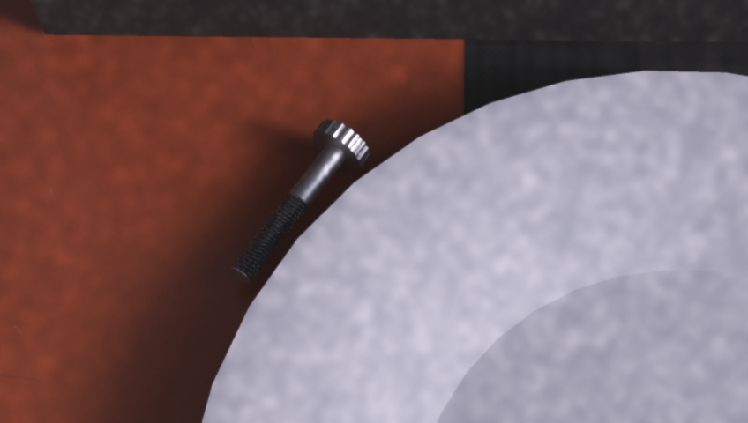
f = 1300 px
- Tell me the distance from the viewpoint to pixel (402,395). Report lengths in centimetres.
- Estimated at 28.9 cm.
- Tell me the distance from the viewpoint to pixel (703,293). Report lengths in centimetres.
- Estimated at 30.2 cm.
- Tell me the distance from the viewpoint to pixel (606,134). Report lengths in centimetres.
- Estimated at 31.1 cm.
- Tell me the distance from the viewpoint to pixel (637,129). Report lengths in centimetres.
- Estimated at 31.1 cm.
